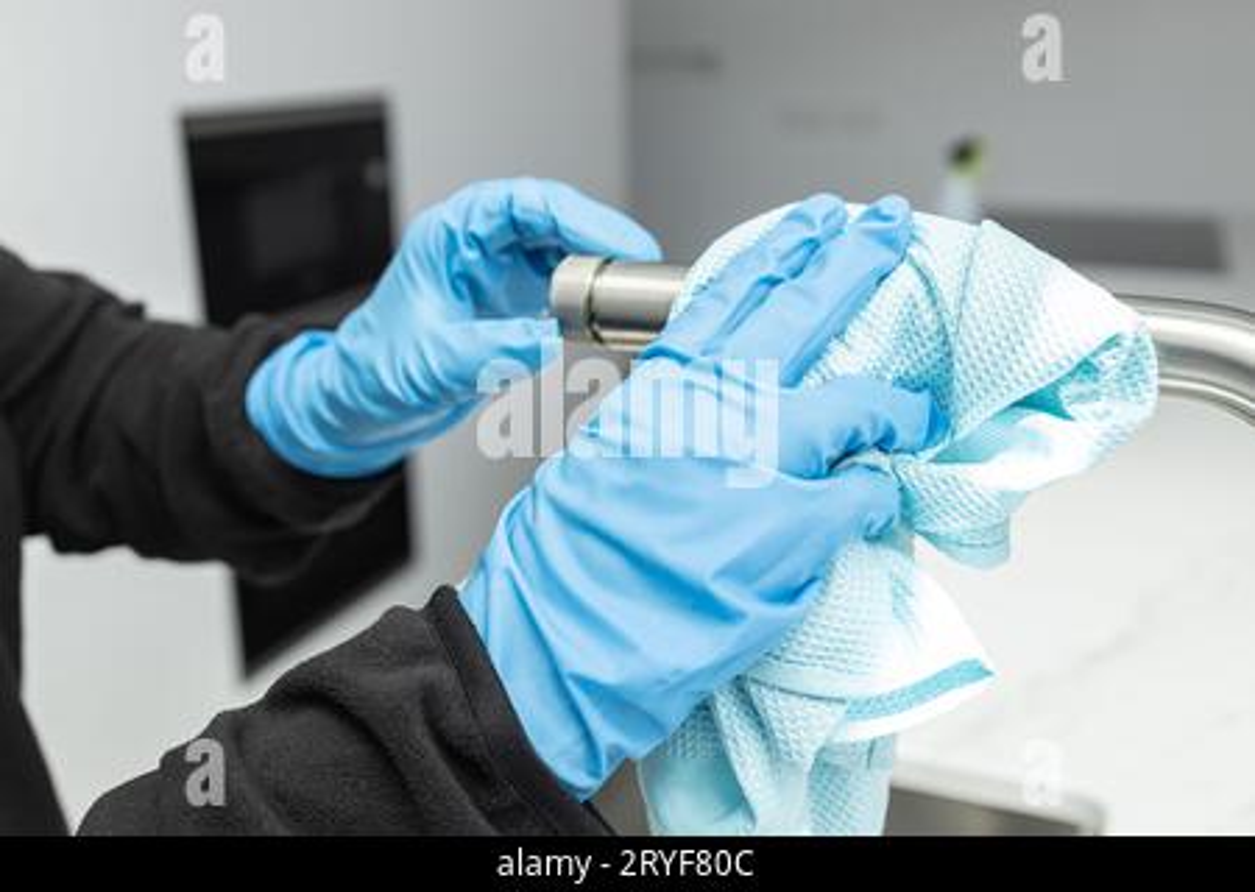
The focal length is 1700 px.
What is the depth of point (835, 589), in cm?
61.5
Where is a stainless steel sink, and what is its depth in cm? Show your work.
Pixel: (921, 809)
Edges: (598, 804), (1100, 809)
Size in pixels = √((1100 − 598)² + (809 − 804)²) = 502 px
True size ≈ 30.3 cm
Depth = focal length × true size ÷ size in pixels = 1700 × 30.3 ÷ 502 = 102.6 cm
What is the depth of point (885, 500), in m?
0.615
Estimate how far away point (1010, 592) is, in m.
1.176
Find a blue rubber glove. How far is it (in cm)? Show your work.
Pixel: (698, 508)
Edges: (536, 748), (904, 207)
Size in pixels = √((904 − 536)² + (748 − 207)²) = 654 px
True size ≈ 23.4 cm
Depth = focal length × true size ÷ size in pixels = 1700 × 23.4 ÷ 654 = 60.8 cm
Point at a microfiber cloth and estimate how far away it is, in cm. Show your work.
Pixel: (960, 500)
Edges: (748, 829), (1050, 260)
Size in pixels = √((1050 − 748)² + (829 − 260)²) = 644 px
True size ≈ 23.0 cm
Depth = focal length × true size ÷ size in pixels = 1700 × 23.0 ÷ 644 = 60.7 cm
